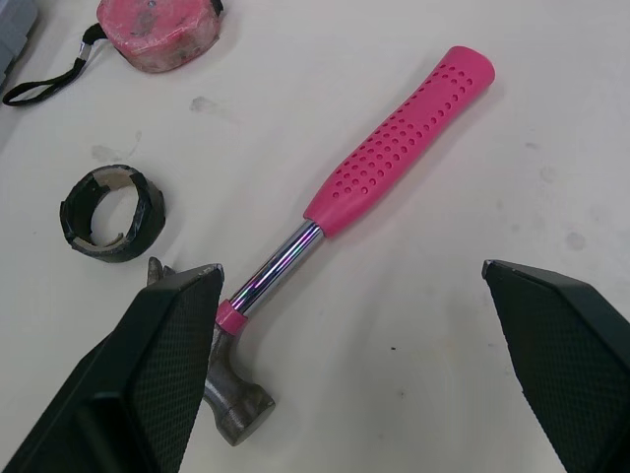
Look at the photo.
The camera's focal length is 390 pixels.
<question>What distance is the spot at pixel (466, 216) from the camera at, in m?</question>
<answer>0.157 m</answer>
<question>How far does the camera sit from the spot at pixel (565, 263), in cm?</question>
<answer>14.4 cm</answer>
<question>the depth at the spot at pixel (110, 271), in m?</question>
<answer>0.171 m</answer>
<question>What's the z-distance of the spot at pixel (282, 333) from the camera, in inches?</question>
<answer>5.9 in</answer>
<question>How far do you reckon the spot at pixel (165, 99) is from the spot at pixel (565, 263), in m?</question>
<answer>0.204 m</answer>
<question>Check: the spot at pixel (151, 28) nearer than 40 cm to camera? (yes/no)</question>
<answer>yes</answer>
